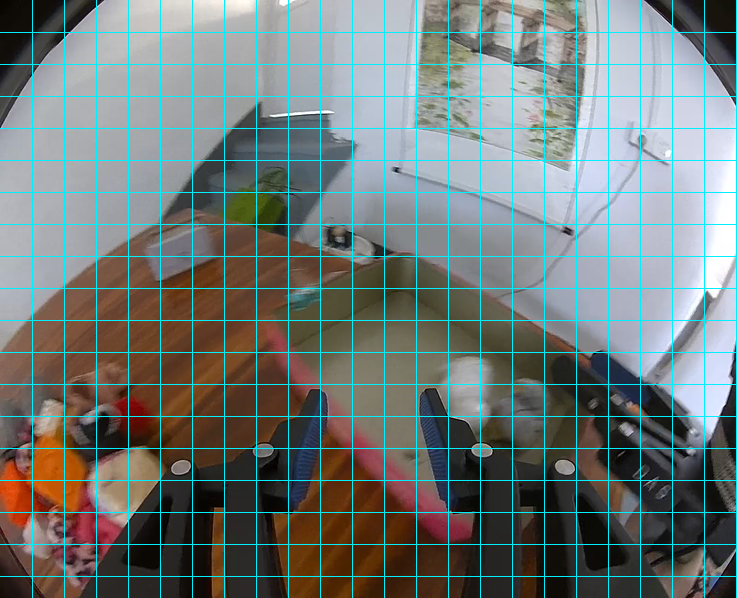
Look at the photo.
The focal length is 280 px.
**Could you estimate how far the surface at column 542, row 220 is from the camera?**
849 mm.

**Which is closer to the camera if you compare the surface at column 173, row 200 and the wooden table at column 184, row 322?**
The wooden table at column 184, row 322.

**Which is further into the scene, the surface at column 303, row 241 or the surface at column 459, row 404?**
The surface at column 303, row 241.

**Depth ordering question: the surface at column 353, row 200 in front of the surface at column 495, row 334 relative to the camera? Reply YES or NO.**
NO.

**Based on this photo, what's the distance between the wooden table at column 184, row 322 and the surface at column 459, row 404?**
313 mm.

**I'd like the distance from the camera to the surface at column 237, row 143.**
1474 mm.

